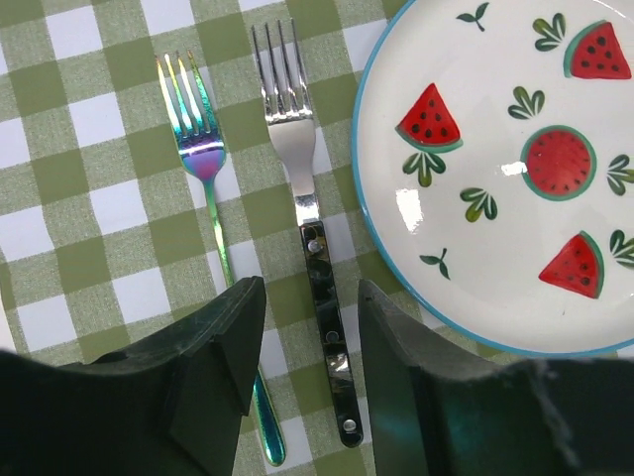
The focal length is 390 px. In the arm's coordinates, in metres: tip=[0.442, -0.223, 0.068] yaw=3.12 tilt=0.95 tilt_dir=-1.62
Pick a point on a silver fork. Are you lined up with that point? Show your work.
Silver fork: pixel (287, 116)
Where the gripper would land if lowered vertically: (309, 279)
Gap right in the image ≈ -0.013 m
Gap up in the image ≈ 0.085 m
Image right, in the arm's axes = (cos(yaw), sin(yaw)) = (cos(3.12), sin(3.12)) = (-1.000, 0.022)
Image up, in the arm's axes = (-sin(yaw), cos(yaw)) = (-0.022, -1.000)
Move = gap right · image right + gap up · image up = -0.013 · (-1.000, 0.022) + 0.085 · (-0.022, -1.000) = (0.011, -0.085) m
Goal = tip + move = (0.442, -0.223) + (0.011, -0.085) = (0.453, -0.308) m
Length of the move = √(0.011² + (-0.085)²) = 0.086 m
Lined up (within 0.02 m)? 0.086 ≥ 0.02, so no
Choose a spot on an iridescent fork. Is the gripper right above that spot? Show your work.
Iridescent fork: pixel (196, 131)
Where the gripper would land if lowered vertically: (309, 279)
Gap right in the image ≈ -0.060 m
Gap up in the image ≈ 0.076 m
Image right, in the arm's axes = (cos(yaw), sin(yaw)) = (cos(3.12), sin(3.12)) = (-1.000, 0.022)
Image up, in the arm's axes = (-sin(yaw), cos(yaw)) = (-0.022, -1.000)
Move = gap right · image right + gap up · image up = -0.060 · (-1.000, 0.022) + 0.076 · (-0.022, -1.000) = (0.058, -0.077) m
Goal = tip + move = (0.442, -0.223) + (0.058, -0.077) = (0.500, -0.300) m
Length of the move = √(0.058² + (-0.077)²) = 0.096 m
Lined up (within 0.02 m)? 0.096 ≥ 0.02, so no
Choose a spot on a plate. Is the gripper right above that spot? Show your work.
Plate: pixel (493, 138)
Where the gripper would land if lowered vertically: (309, 279)
Gap right in the image ≈ 0.095 m
Gap up in the image ≈ 0.074 m
Image right, in the arm's axes = (cos(yaw), sin(yaw)) = (cos(3.12), sin(3.12)) = (-1.000, 0.022)
Image up, in the arm's axes = (-sin(yaw), cos(yaw)) = (-0.022, -1.000)
Move = gap right · image right + gap up · image up = 0.095 · (-1.000, 0.022) + 0.074 · (-0.022, -1.000) = (-0.097, -0.072) m
Goal = tip + move = (0.442, -0.223) + (-0.097, -0.072) = (0.345, -0.295) m
Length of the move = √((-0.097)² + (-0.072)²) = 0.121 m
Lined up (within 0.02 m)? 0.121 ≥ 0.02, so no
